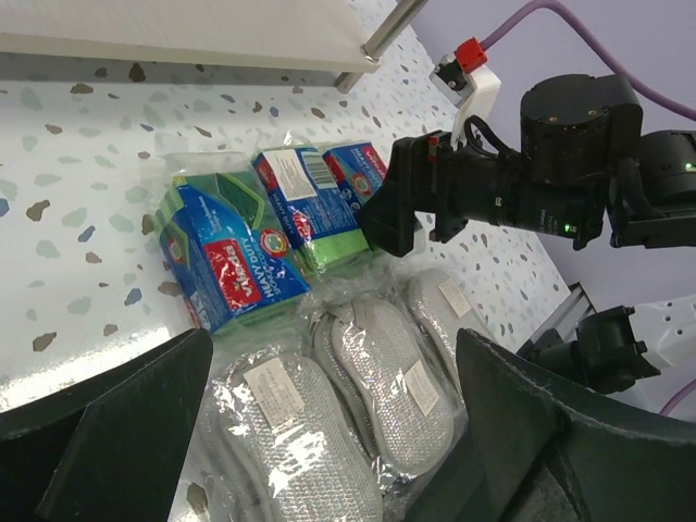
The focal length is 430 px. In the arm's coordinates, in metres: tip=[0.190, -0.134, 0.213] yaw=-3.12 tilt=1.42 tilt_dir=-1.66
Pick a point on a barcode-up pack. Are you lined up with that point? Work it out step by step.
Barcode-up pack: at (320, 225)
Spot straight below the gripper: (167, 425)
Gap right in the image ≈ 0.077 m
Gap up in the image ≈ 0.164 m
Image right, in the arm's axes = (cos(yaw), sin(yaw)) = (cos(-3.12), sin(-3.12)) = (-1.000, -0.022)
Image up, in the arm's axes = (-sin(yaw), cos(yaw)) = (0.022, -1.000)
Move = gap right * image right + gap up * image up = 0.077 * (-1.000, -0.022) + 0.164 * (0.022, -1.000) = (-0.073, -0.166) m
Goal = tip + move = (0.190, -0.134) + (-0.073, -0.166) = (0.117, -0.300) m
Length of the move = sqrt((-0.073)^2 + (-0.166)^2) = 0.181 m
Lined up (within 0.02 m)? 0.181 >= 0.02, so no
